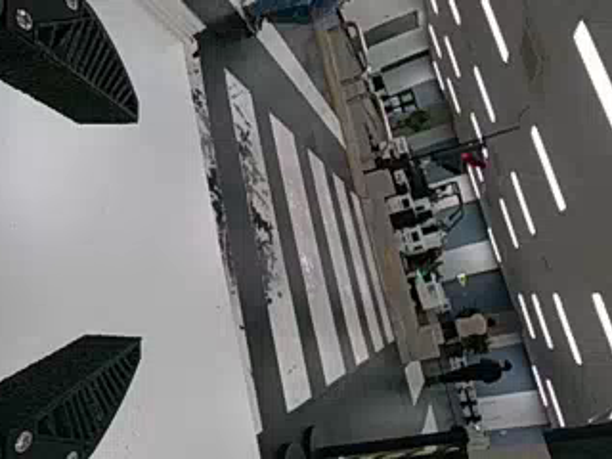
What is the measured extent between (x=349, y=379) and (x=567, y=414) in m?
8.58

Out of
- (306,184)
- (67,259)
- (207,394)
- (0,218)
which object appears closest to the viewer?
(0,218)

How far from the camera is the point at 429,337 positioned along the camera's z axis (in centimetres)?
643.4

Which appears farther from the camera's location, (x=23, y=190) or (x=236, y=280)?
(x=236, y=280)

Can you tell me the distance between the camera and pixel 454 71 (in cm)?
1140.7

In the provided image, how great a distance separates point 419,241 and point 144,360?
9.08 m

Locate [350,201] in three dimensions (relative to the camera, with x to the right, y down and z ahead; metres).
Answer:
(0.630, -0.395, 5.935)

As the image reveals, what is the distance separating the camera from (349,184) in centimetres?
610.6

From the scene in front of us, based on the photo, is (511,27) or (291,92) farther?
(511,27)

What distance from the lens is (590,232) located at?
507.3cm

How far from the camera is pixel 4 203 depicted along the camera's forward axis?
1.025 ft

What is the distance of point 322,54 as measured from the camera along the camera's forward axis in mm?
7086

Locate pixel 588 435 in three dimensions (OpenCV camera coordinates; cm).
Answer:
(82.0, 60.0, 123.2)

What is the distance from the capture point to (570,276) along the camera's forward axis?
20.940 feet

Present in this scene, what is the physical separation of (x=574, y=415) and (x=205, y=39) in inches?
400.40

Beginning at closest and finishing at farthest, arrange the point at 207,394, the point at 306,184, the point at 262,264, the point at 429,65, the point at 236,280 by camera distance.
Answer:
the point at 207,394 < the point at 236,280 < the point at 262,264 < the point at 306,184 < the point at 429,65

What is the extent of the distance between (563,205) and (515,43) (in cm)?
235.5

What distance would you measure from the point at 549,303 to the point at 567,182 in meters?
3.87

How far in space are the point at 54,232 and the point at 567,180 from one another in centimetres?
610.6

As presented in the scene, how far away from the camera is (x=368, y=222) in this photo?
6744mm

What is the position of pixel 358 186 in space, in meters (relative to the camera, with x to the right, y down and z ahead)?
(0.823, -0.682, 6.616)

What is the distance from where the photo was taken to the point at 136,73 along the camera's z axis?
0.53 meters

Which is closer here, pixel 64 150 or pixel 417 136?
pixel 64 150
